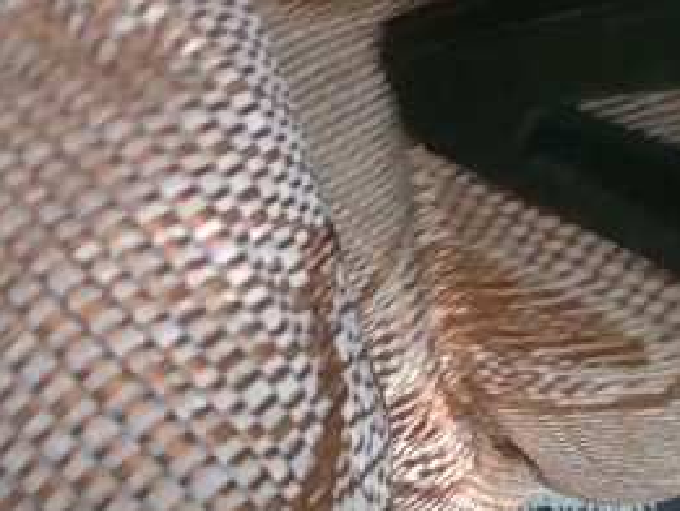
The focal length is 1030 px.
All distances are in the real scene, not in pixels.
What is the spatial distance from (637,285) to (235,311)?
6.3cm

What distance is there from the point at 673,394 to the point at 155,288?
3.26 inches

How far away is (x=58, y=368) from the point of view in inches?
2.78

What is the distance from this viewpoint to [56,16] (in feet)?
0.26

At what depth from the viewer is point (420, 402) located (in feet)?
0.46

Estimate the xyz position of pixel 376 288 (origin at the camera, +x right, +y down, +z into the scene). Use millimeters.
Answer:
(5, 4, 131)

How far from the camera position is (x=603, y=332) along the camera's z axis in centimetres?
13.0

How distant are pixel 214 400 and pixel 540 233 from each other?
0.06 m

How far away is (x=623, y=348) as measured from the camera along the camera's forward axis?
130 mm

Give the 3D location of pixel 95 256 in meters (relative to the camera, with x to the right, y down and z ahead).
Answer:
(-0.018, 0.000, 0.074)

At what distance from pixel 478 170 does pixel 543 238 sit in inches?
0.71

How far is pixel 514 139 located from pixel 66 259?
0.05 meters

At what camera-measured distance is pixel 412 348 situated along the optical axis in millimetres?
137

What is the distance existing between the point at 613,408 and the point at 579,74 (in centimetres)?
6.2

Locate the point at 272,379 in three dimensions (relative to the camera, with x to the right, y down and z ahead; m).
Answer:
(-0.005, 0.009, 0.077)

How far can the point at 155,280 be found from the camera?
74 millimetres

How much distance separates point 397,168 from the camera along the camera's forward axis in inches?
4.92

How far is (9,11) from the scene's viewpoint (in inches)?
3.14
